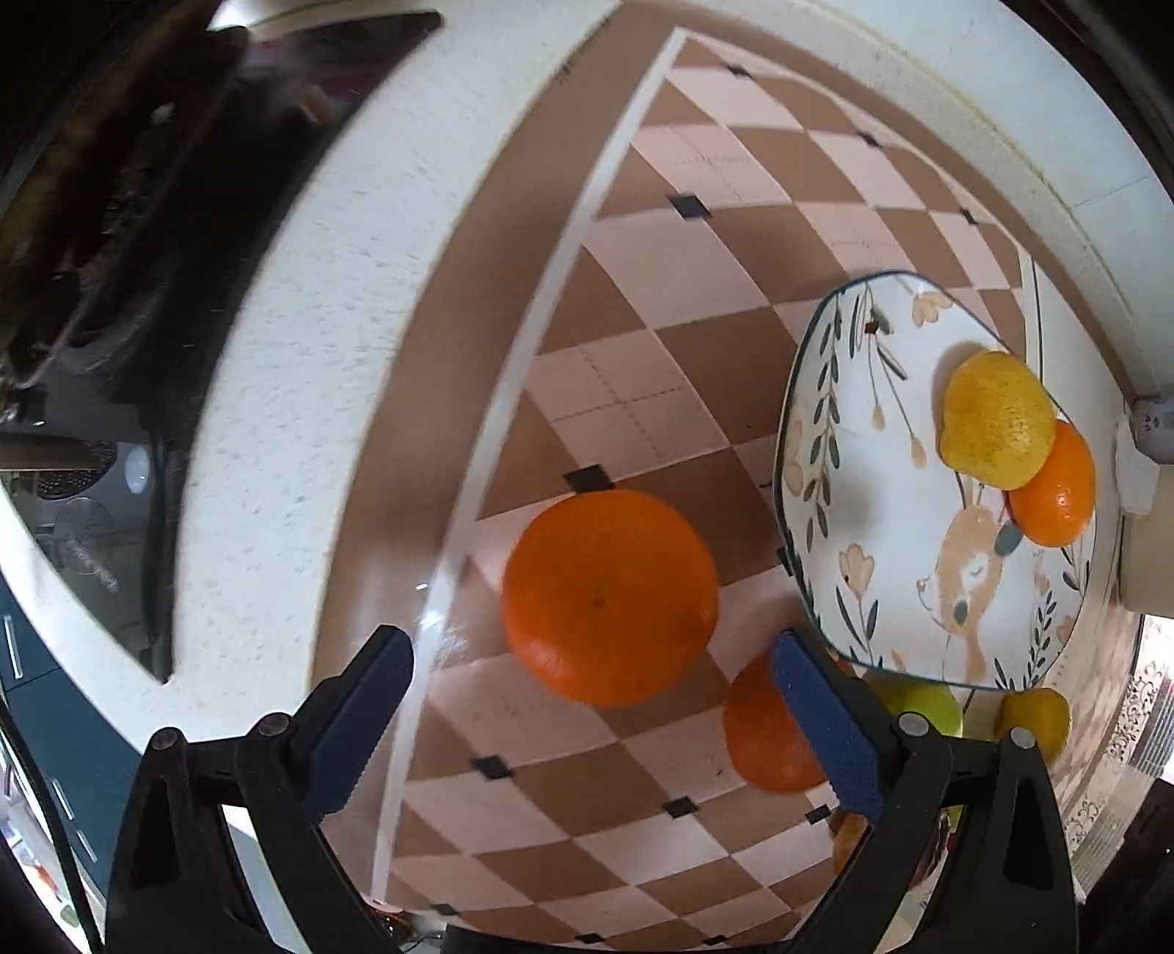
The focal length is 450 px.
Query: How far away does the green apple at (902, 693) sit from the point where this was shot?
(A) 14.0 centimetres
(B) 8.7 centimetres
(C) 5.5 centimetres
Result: (A)
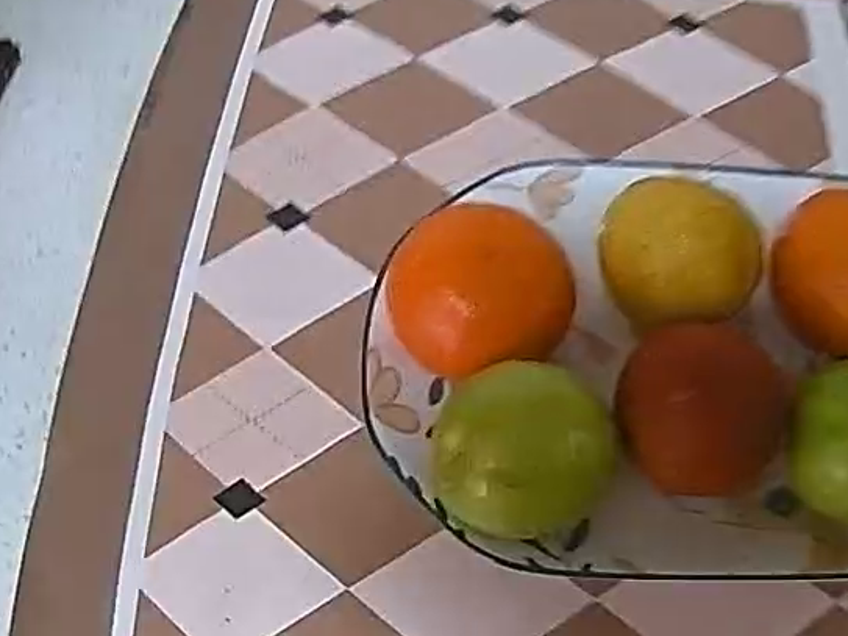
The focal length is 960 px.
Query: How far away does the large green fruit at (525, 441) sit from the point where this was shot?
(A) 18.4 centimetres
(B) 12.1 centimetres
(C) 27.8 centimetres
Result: (C)
